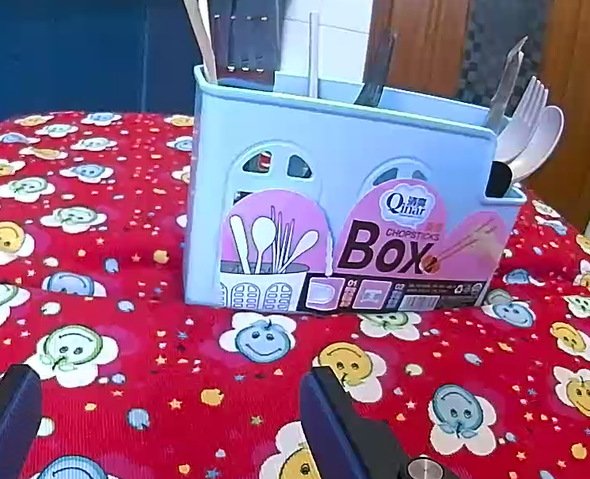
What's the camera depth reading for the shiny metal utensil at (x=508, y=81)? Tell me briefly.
Roughly 27.6 cm.
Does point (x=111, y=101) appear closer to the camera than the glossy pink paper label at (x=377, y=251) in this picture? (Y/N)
N
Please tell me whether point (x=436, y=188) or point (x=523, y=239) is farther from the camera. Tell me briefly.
Point (x=523, y=239) lies farther out.
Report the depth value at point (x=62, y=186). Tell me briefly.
I'd say 32.3 cm.
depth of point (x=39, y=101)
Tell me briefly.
About 67.1 cm from the camera.
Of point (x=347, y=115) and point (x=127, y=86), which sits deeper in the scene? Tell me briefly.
I think point (x=127, y=86).
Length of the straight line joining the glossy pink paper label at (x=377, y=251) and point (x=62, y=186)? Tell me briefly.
That's roughly 22.7 cm.
